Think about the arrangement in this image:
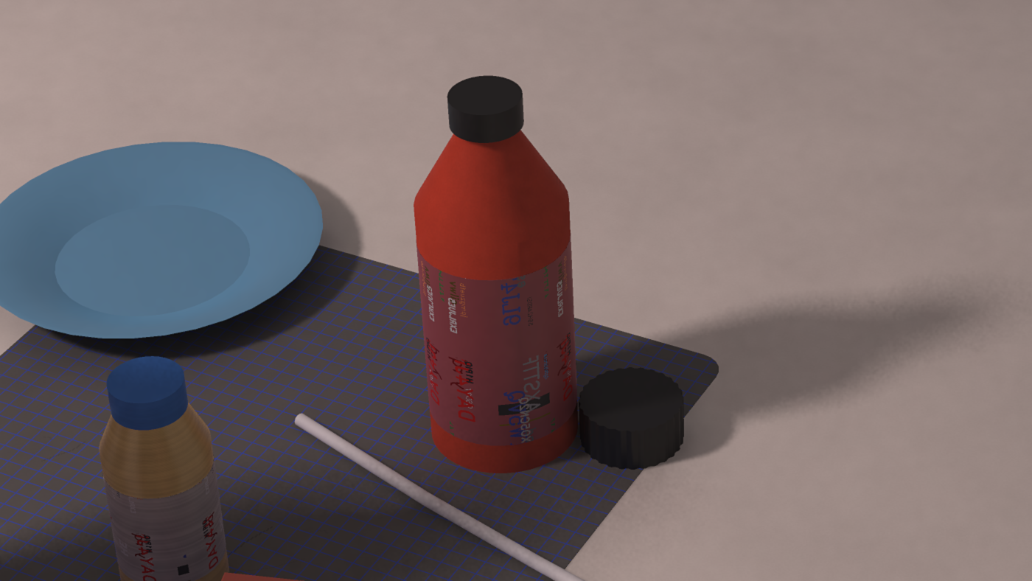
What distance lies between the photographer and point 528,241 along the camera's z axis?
3.665 ft

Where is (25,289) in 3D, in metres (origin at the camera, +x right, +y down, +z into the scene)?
(-0.226, -0.001, 1.287)

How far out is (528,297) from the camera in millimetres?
1132

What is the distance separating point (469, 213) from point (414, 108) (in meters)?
0.319

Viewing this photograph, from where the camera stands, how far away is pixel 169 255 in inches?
51.90

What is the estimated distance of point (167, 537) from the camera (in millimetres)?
1094

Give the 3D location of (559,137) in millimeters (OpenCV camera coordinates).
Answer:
(22, -76, 1396)

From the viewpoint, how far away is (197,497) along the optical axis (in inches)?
42.99

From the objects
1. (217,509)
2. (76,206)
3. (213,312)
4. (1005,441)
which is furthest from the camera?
(76,206)

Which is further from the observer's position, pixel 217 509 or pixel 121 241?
pixel 121 241

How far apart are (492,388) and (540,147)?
10.22 inches

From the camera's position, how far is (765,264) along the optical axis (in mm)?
1298

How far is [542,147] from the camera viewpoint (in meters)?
1.389

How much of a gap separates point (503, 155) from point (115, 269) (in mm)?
274

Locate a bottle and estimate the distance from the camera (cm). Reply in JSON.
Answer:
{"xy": [496, 289], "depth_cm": 112.6}

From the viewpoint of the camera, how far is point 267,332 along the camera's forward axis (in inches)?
50.04

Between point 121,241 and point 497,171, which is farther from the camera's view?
point 121,241

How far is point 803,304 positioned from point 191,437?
1.058ft
